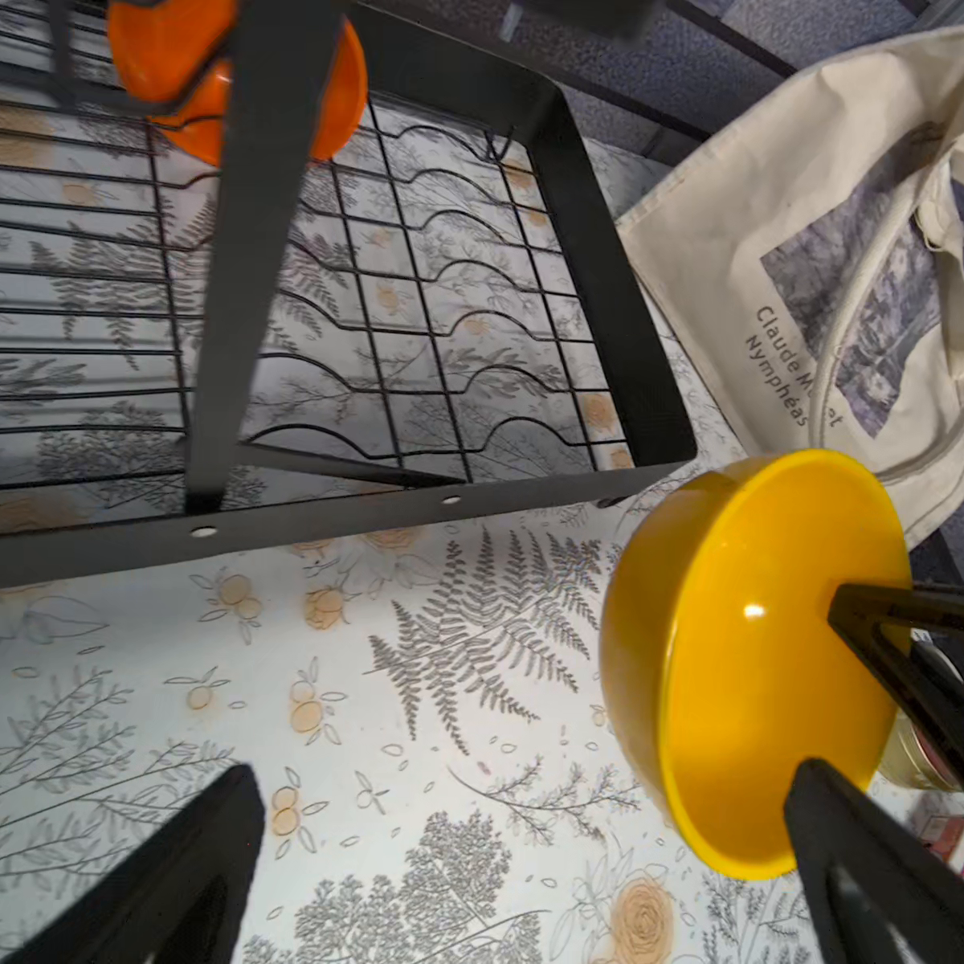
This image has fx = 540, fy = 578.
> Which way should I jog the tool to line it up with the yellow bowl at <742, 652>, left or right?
Right
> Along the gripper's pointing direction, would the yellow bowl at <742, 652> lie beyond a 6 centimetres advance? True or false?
True
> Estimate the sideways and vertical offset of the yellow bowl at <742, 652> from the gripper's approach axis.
Right by 7.7 centimetres / down by 4.8 centimetres
